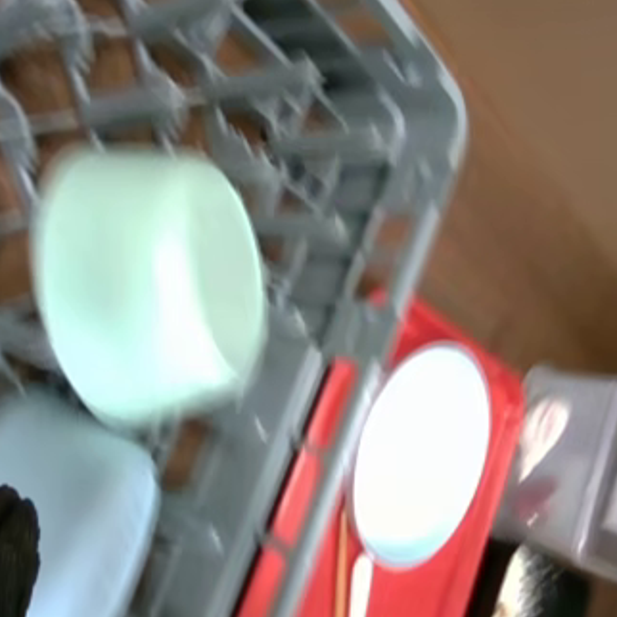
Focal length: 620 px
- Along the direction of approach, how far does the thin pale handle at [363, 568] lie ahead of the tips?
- Approximately 28 cm
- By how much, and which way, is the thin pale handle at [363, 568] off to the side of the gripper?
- 2 cm right
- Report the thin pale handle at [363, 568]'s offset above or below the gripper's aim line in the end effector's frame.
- 33 cm down
